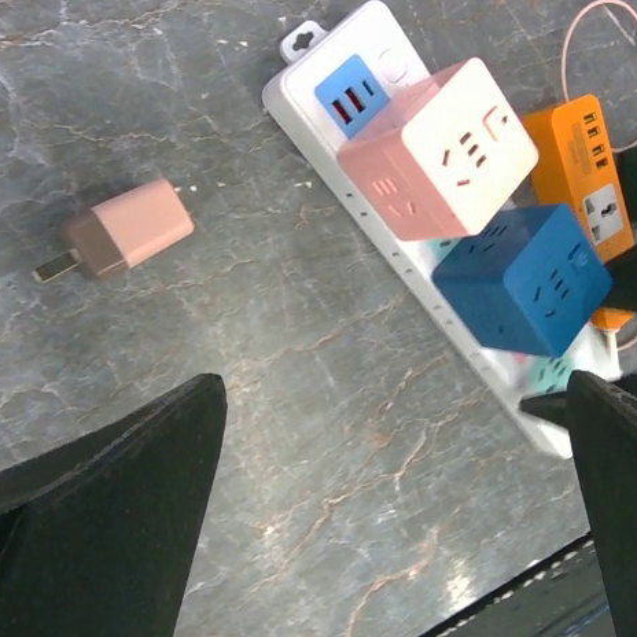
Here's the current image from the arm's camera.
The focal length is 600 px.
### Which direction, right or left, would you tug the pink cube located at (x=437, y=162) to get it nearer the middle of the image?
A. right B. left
B.

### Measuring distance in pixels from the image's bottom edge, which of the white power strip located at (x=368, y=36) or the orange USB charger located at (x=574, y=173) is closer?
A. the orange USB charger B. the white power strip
A.

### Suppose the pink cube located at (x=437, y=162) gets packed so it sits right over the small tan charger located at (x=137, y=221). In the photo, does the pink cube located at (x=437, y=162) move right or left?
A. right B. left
B.

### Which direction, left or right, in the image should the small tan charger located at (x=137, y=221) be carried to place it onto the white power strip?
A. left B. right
B.

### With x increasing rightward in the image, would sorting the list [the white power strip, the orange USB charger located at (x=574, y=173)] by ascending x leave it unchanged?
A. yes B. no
A.

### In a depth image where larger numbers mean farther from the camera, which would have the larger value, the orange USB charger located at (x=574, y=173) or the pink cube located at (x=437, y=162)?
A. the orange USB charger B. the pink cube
A.

